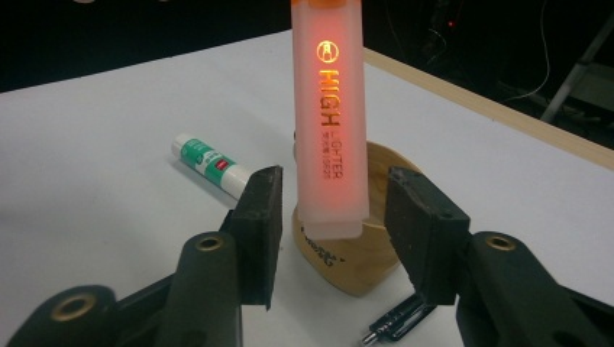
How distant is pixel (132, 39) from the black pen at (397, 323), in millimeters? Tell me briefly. distance from the black pen at (397, 323) to pixel (132, 39) is roughly 1124 millimeters
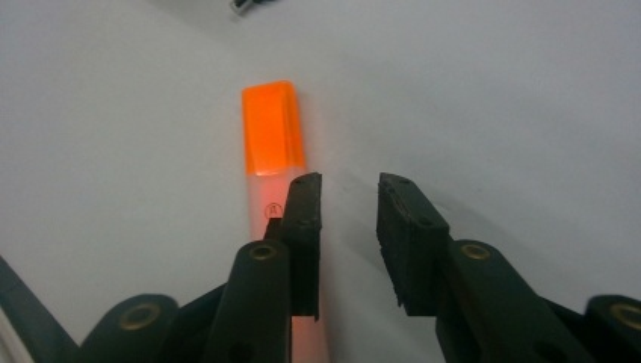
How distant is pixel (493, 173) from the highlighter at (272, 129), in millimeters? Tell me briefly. distance from the highlighter at (272, 129) to pixel (493, 173) is roughly 90 millimeters
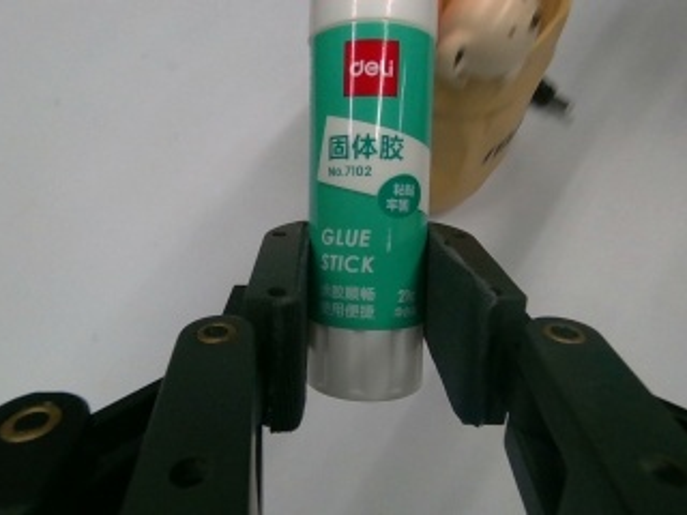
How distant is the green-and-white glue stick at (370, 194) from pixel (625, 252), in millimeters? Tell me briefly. distance from pixel (625, 252) to the green-and-white glue stick at (370, 194) is roughly 169 millimeters
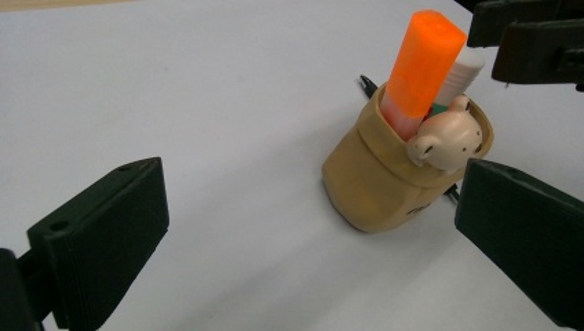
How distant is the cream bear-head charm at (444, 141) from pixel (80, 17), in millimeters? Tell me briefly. distance from pixel (80, 17) to the cream bear-head charm at (444, 141) is roughly 320 millimeters
